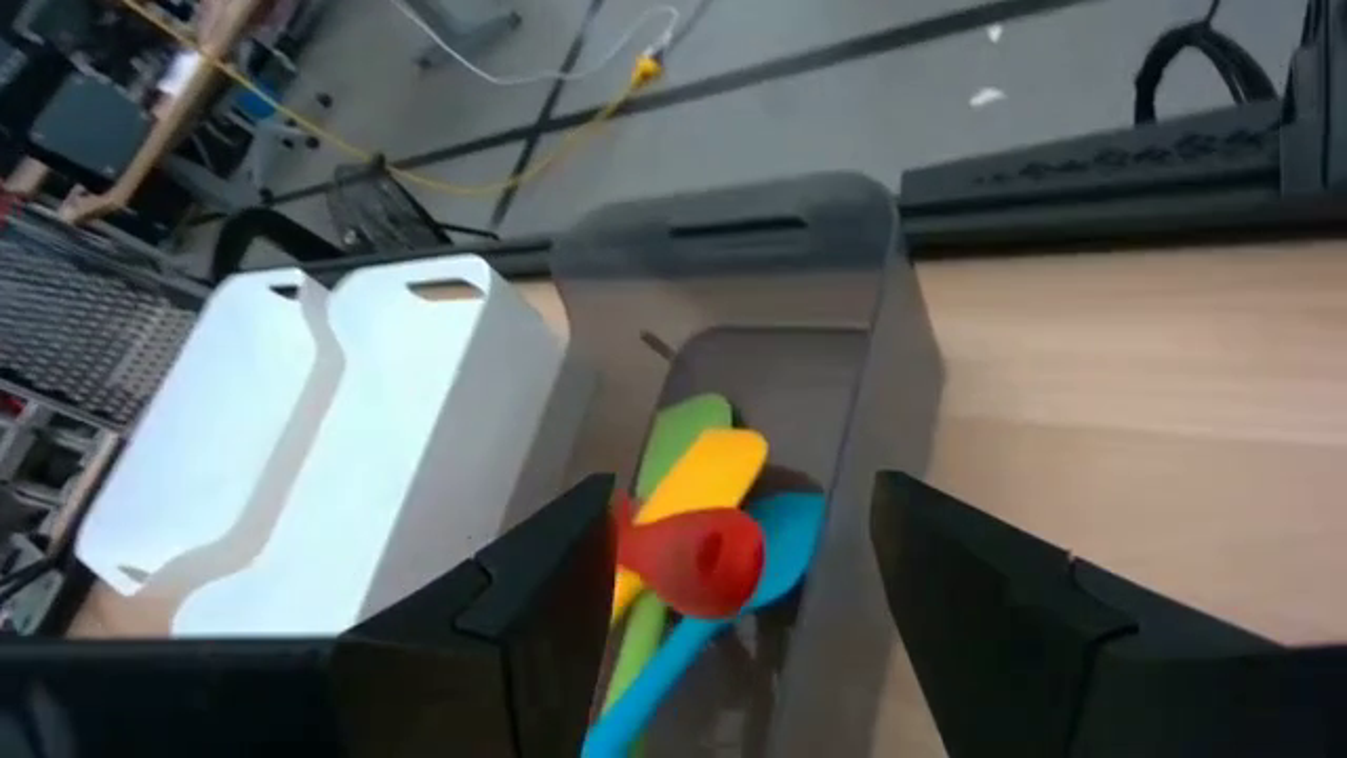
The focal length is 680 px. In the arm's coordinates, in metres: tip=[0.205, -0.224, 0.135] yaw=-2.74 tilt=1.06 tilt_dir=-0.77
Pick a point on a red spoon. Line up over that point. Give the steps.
Red spoon: pixel (704, 586)
Where the gripper would land: (972, 649)
Offset right in the image ~ -0.045 m
Offset up in the image ~ 0.007 m
Image right, in the arm's axes = (cos(yaw), sin(yaw)) = (cos(-2.74), sin(-2.74)) = (-0.920, -0.391)
Image up, in the arm's axes = (-sin(yaw), cos(yaw)) = (0.391, -0.920)
Move = offset right * image right + offset up * image up = -0.045 * (-0.920, -0.391) + 0.007 * (0.391, -0.920) = (0.044, 0.011) m
Goal = tip + move = (0.205, -0.224) + (0.044, 0.011) = (0.249, -0.213) m
Length of the move = sqrt(0.044**2 + 0.011**2) = 0.045 m
Lined up already (within 0.02 m)? 0.045 >= 0.02, so no
